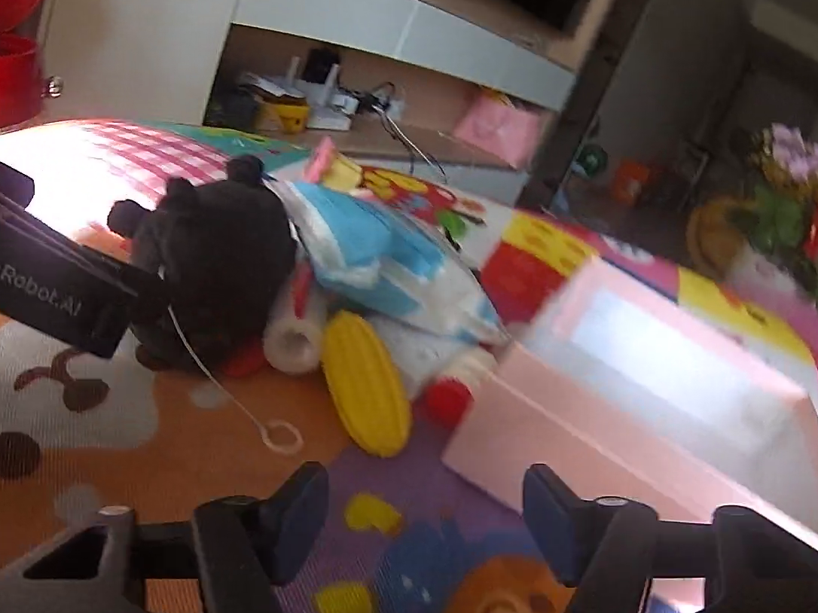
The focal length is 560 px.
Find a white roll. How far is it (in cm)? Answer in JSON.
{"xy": [295, 327], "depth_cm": 24.1}
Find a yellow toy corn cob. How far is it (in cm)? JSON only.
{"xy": [358, 368], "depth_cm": 23.3}
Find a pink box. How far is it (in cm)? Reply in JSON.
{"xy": [722, 437], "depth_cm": 36.7}
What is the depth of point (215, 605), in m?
0.061
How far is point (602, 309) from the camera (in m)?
0.376
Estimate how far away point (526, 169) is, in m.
2.415
